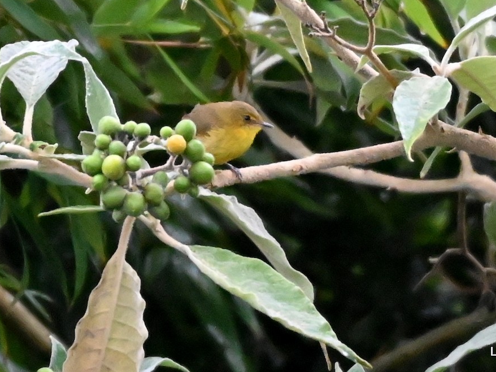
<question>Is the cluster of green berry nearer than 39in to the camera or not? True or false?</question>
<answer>True</answer>
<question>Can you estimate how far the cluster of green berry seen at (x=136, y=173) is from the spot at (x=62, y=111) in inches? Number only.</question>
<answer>14.7</answer>
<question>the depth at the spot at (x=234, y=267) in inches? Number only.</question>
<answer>25.6</answer>
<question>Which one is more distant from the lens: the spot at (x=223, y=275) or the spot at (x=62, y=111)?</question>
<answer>spot at (x=62, y=111)</answer>
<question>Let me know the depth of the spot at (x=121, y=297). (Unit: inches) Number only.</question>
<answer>26.4</answer>
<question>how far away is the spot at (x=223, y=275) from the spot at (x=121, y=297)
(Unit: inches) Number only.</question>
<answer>2.9</answer>
